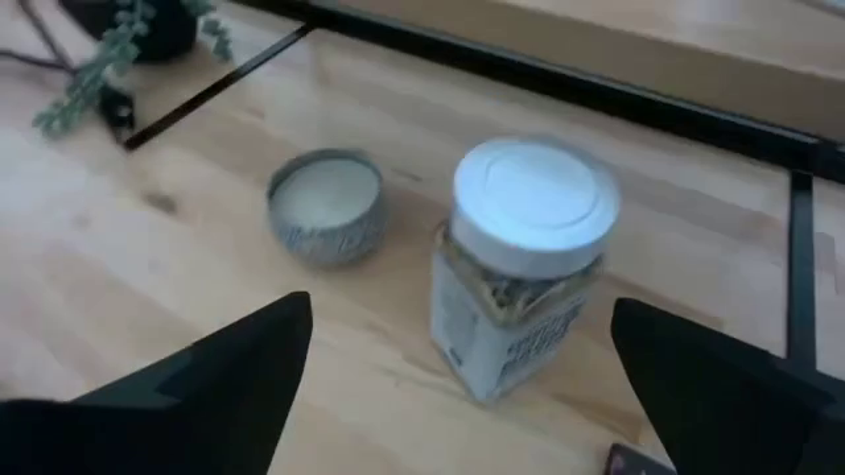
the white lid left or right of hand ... right
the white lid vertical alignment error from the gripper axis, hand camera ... 2.4 centimeters up
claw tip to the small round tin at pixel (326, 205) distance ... 12.5 centimeters
